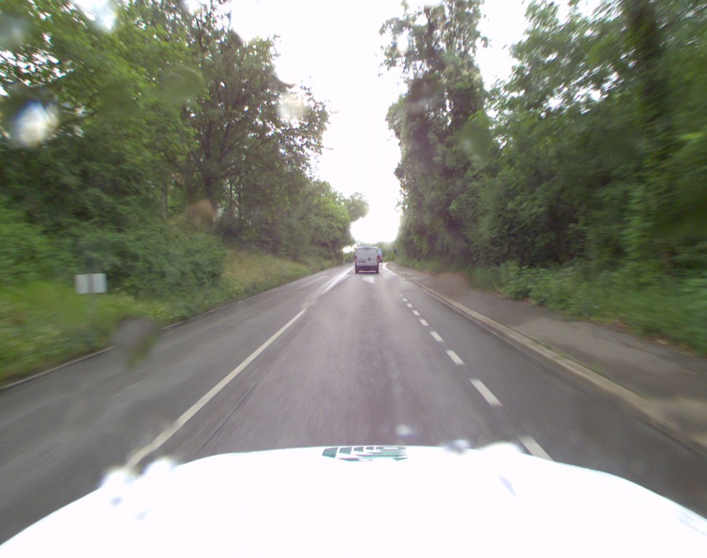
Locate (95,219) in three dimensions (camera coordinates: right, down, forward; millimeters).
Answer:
(-7427, -1733, 14758)

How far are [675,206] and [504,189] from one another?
29.0 ft

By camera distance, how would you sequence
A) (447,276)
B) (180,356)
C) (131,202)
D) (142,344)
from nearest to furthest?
1. (180,356)
2. (142,344)
3. (131,202)
4. (447,276)

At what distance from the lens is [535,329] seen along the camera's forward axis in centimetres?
934

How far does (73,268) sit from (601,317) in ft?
41.5

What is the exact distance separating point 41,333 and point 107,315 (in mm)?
2343

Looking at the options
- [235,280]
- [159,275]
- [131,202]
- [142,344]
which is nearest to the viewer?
[142,344]

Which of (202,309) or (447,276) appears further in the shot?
(447,276)

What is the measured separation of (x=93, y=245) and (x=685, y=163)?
14073 millimetres

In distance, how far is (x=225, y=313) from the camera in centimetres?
1620

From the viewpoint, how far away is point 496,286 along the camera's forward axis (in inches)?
705

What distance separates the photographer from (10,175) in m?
14.4

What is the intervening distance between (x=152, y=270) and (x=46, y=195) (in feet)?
13.5

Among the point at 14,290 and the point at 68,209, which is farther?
the point at 68,209

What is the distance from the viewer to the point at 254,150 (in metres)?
33.8

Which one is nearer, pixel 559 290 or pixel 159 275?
pixel 559 290

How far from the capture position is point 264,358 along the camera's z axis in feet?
25.8

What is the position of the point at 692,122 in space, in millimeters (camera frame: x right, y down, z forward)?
(5175, -2377, 7656)

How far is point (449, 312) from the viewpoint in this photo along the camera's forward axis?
44.2ft

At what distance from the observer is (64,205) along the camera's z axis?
51.2ft

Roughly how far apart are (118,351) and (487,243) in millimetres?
13651

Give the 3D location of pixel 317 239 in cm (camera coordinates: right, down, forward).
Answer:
(-469, -528, 6707)

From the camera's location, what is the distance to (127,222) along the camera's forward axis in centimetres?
1681
